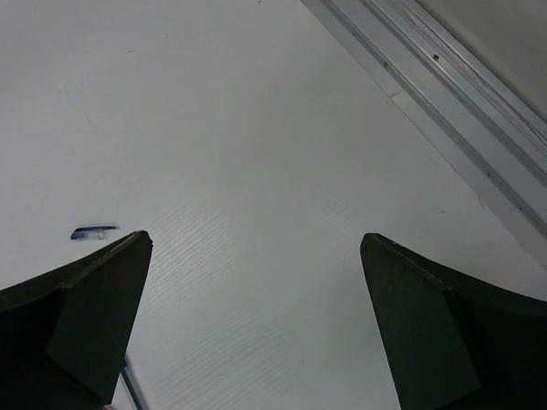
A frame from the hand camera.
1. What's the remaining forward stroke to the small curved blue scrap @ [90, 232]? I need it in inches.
4.9 inches
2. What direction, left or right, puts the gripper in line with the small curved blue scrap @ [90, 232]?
left
